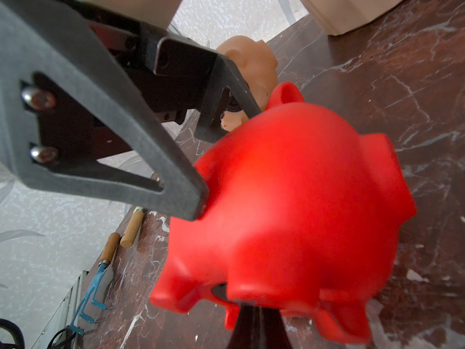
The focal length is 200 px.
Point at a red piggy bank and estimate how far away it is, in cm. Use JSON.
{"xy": [293, 234], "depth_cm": 6.8}
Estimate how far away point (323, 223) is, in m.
0.069
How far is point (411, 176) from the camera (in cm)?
12.6
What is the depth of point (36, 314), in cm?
52.1
